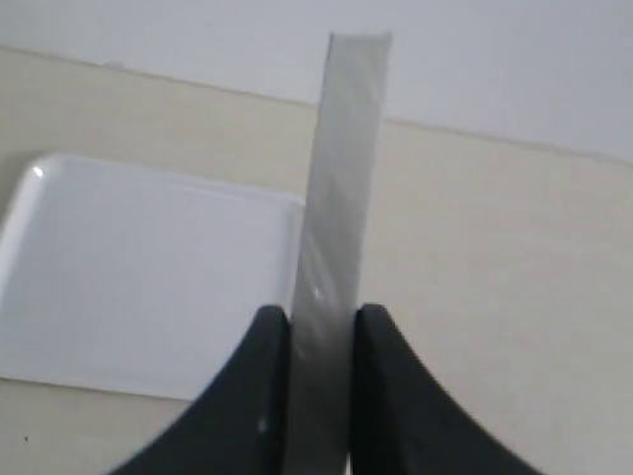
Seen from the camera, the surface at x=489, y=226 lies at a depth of sixty-four centimetres.
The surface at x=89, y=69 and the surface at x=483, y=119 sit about forty-one centimetres from each other.
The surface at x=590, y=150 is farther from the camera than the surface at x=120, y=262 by seventeen centimetres.
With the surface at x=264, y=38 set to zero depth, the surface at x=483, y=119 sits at nine centimetres.
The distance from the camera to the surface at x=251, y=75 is sixty-two centimetres.
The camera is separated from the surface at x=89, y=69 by sixty-two centimetres.
